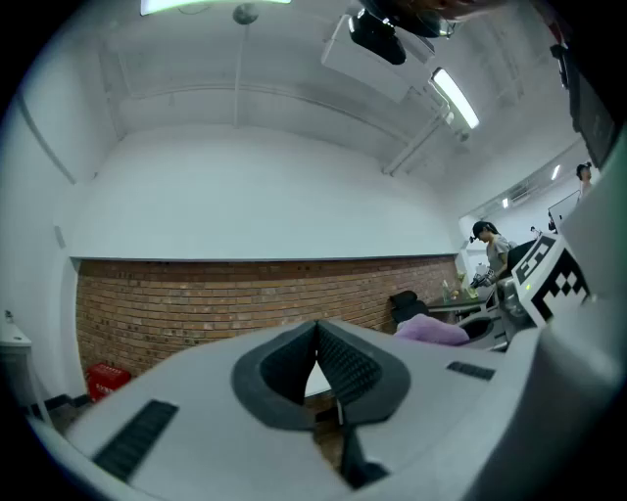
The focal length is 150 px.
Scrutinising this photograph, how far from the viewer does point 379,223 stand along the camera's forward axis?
1.55 meters

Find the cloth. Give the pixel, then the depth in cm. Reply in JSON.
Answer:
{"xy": [431, 332], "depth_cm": 12.4}

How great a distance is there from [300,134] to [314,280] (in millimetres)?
1813

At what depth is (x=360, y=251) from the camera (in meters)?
1.31

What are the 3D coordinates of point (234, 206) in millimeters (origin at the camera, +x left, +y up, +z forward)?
(625, 325, 1035)

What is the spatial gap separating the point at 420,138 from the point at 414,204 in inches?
39.75

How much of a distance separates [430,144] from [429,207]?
44.67 inches

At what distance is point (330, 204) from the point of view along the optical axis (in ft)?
4.52

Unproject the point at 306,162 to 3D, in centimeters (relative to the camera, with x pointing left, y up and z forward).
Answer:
(9.6, 93.9, 146.6)

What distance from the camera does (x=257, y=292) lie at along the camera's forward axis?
1.03 meters

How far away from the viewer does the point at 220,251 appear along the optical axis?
90.0 cm

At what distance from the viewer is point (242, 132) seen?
4.312 feet

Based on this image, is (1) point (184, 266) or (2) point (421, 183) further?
(2) point (421, 183)

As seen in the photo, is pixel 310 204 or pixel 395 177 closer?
pixel 310 204

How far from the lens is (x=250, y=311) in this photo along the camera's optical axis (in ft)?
3.17

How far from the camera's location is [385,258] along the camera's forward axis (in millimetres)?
1581

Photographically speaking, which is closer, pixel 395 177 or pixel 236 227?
pixel 236 227

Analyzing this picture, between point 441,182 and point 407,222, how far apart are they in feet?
7.13
